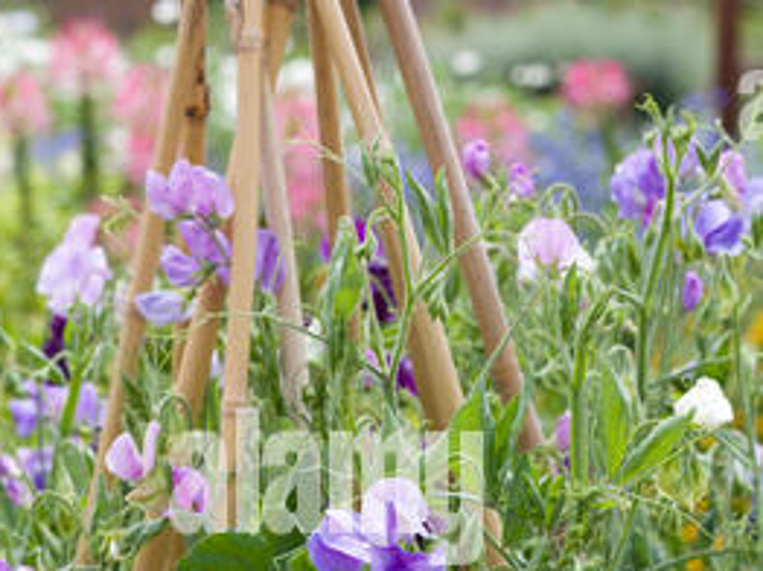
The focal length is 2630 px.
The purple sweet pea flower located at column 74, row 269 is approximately 0.04 m in width.
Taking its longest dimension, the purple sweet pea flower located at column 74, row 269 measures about 0.07 m.
